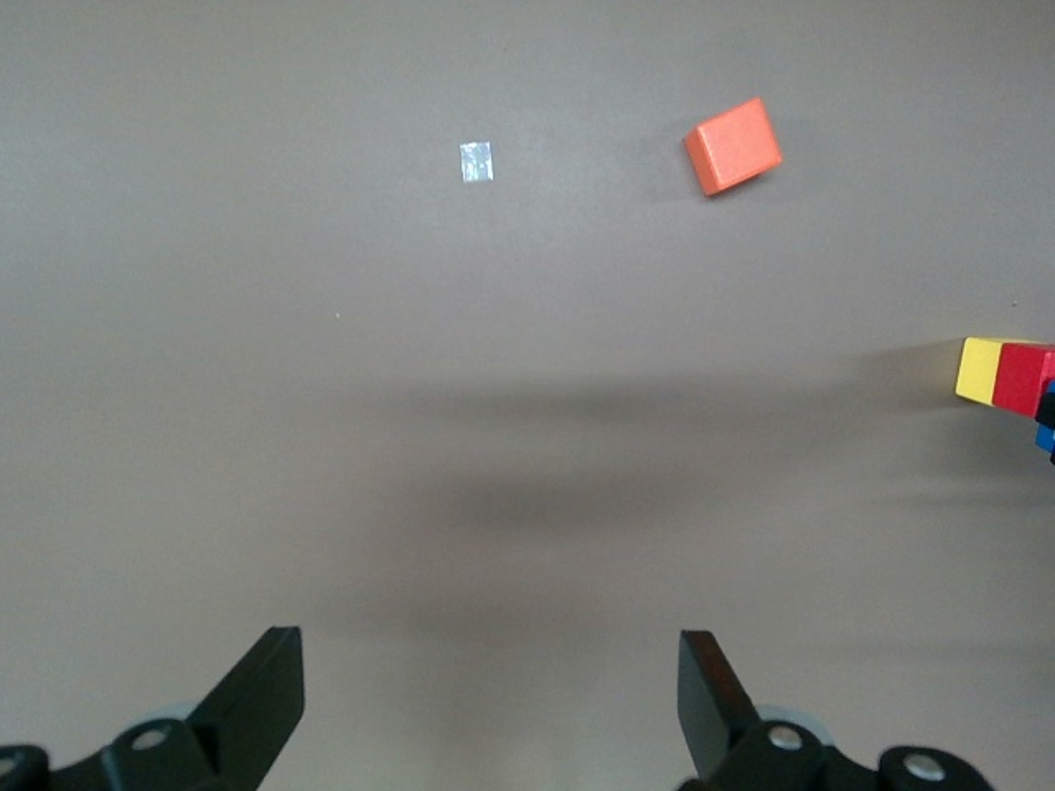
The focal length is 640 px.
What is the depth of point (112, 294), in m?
0.554
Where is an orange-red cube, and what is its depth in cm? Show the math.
Location: (731, 147)
Edges: (693, 164), (771, 129)
Size in the image = sqrt((771 - 693)**2 + (164 - 129)**2) = 85 px
Actual size ~ 5.9 cm
Distance = focal length * actual size / size in the image = 640 * 5.9 / 85 = 44.4 cm
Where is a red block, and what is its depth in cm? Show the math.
Location: (1027, 363)
Edges: (1019, 412), (1030, 344)
Size in the image = sqrt((1030 - 1019)**2 + (412 - 344)**2) = 69 px
Actual size ~ 5.0 cm
Distance = focal length * actual size / size in the image = 640 * 5.0 / 69 = 46.4 cm
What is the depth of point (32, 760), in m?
0.098
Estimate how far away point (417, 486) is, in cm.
58.0
